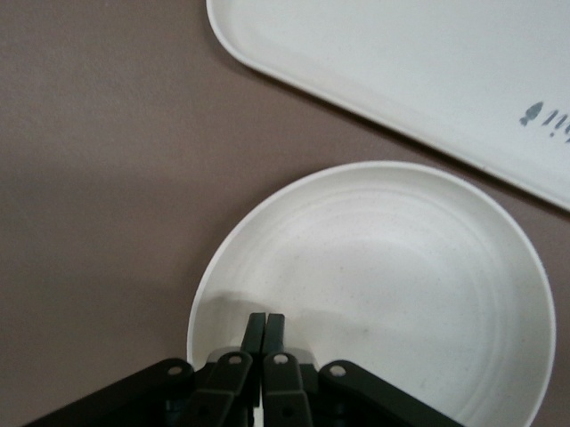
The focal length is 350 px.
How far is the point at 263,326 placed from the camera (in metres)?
0.147

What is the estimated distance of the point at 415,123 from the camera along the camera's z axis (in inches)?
7.71

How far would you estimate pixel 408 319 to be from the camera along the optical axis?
8.02 inches

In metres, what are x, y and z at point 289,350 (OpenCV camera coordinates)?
(0.001, 0.077, 0.199)

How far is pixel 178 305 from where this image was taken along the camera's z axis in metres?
0.199

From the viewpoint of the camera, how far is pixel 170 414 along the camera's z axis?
0.355 ft

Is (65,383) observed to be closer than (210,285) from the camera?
No

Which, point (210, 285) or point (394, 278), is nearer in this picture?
point (210, 285)

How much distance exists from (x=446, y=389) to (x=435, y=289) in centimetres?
6.2

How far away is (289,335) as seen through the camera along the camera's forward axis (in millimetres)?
200

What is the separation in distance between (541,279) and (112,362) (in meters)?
0.246

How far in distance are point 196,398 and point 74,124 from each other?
16.6 centimetres

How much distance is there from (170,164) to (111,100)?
0.152ft

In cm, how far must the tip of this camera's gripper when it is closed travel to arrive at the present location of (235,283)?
4.0

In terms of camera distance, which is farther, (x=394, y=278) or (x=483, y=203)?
(x=394, y=278)

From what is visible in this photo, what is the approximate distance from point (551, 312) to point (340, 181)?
0.452 feet

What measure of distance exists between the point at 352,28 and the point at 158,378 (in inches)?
7.45

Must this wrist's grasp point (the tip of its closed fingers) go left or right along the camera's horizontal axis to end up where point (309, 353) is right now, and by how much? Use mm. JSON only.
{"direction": "right", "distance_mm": 23}

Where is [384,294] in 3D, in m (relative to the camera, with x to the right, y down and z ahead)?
(0.056, 0.045, 0.202)

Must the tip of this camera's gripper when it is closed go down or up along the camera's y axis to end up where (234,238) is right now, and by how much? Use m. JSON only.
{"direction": "up", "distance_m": 0.052}

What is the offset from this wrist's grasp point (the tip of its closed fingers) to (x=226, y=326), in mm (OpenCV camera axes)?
(-24, -1, 30)

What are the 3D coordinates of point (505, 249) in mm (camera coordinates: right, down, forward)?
(121, 18, 190)

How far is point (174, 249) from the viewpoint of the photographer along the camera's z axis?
0.196 meters

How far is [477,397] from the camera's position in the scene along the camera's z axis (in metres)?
0.204

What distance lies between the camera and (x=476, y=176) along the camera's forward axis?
0.669ft
